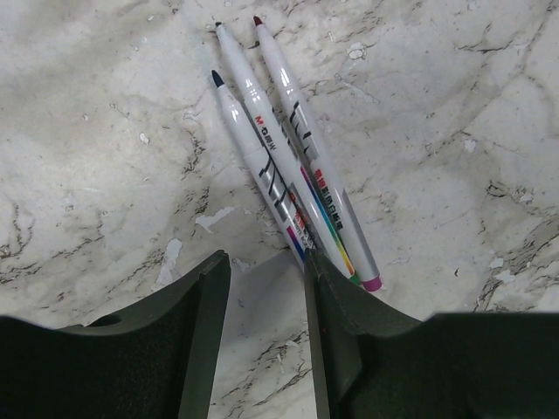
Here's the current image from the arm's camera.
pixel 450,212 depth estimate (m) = 0.174
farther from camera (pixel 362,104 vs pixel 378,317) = pixel 362,104
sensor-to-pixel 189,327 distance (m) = 0.083
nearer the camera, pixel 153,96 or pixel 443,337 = pixel 443,337
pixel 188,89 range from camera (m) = 0.141
